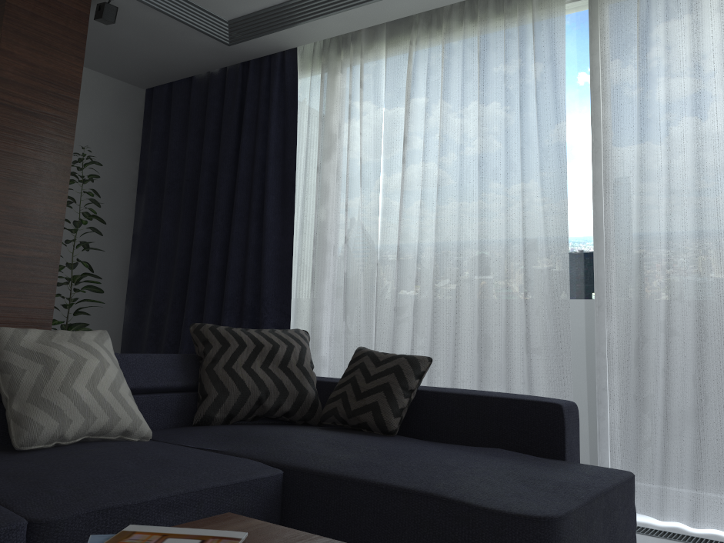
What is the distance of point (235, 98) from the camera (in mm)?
4617

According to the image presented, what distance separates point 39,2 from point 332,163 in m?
1.84

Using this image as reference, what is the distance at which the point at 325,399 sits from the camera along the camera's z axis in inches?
127

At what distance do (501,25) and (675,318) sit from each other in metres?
1.79

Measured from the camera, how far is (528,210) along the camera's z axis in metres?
3.38

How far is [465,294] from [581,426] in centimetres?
84

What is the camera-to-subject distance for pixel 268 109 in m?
4.51

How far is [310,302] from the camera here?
4.22 m

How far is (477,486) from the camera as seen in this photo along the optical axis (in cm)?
199

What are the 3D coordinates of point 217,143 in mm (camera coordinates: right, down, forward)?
(-1024, -905, 4748)

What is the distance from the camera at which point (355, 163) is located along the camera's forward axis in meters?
4.08

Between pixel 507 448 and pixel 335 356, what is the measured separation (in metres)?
1.53

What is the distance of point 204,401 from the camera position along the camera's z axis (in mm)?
2933

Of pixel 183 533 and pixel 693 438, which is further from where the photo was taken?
pixel 693 438

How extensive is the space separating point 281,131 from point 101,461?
2.82 meters

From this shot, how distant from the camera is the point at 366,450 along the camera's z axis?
7.81ft

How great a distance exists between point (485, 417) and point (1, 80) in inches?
110

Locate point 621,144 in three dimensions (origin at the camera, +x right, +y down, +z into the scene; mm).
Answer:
(1206, -588, 3124)

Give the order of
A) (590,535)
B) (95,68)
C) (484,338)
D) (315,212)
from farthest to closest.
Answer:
1. (95,68)
2. (315,212)
3. (484,338)
4. (590,535)

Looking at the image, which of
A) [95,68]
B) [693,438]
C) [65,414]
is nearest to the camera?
[65,414]

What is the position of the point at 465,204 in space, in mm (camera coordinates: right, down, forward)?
(552, -357, 3625)

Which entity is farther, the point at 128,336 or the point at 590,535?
the point at 128,336

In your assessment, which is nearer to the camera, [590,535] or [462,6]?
[590,535]
